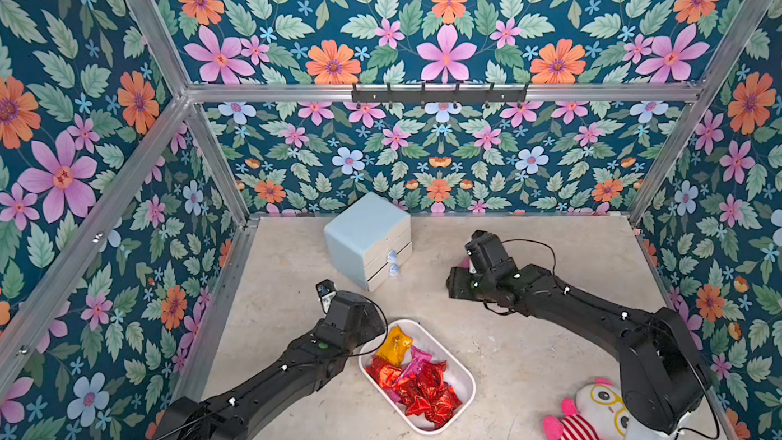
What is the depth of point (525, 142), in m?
1.082
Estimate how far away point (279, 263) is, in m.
1.117
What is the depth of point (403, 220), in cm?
101.0
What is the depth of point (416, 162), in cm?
112.7
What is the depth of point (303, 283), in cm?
107.7
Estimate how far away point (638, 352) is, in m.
0.481
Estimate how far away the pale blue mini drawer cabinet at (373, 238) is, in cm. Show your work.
Endpoints: (344, 267), (402, 209)
Real size ≈ 20.2 cm
Size in the image = √((402 - 344)² + (267 - 209)²) = 82 px
Focal length ≈ 410 px
Depth = focal length × real size / size in the image = 410 × 20.2 / 82 = 101.0 cm
